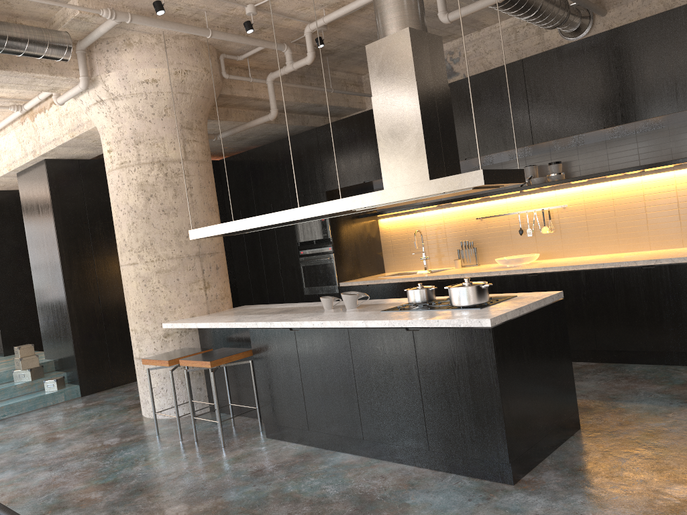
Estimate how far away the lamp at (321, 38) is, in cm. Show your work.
Edge pixels: (320, 26), (320, 48)
Real size ≈ 23.2 cm
Apparent size = 48 − 26 = 22 px
Focal length ≈ 590 px
Depth = focal length × real size ÷ apparent size = 590 × 23.2 ÷ 22 = 622.2 cm
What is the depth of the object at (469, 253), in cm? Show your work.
Edge pixels: (468, 240), (468, 265)
Real size ≈ 31.1 cm
Apparent size = 265 − 240 = 25 px
Depth = focal length × real size ÷ apparent size = 590 × 31.1 ÷ 25 = 734.0 cm
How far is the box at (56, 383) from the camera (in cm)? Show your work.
Edge pixels: (44, 387), (65, 382)
Real size ≈ 27.2 cm
Apparent size = √((65 − 44)² + (387 − 382)²) = 22 px
Depth = focal length × real size ÷ apparent size = 590 × 27.2 ÷ 22 = 729.5 cm
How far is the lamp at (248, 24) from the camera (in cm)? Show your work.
Edge pixels: (251, 3), (249, 34)
Real size ≈ 28.4 cm
Apparent size = √((251 − 249)² + (34 − 3)²) = 31 px
Depth = focal length × real size ÷ apparent size = 590 × 28.4 ÷ 31 = 540.5 cm
